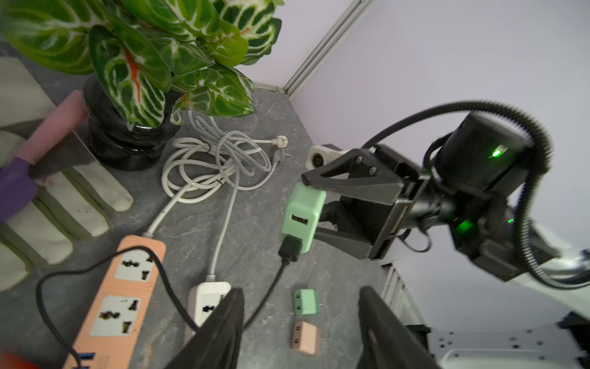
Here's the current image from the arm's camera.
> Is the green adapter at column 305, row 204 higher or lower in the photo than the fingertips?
higher
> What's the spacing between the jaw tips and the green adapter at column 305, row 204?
2.2 inches
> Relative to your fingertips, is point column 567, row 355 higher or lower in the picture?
lower
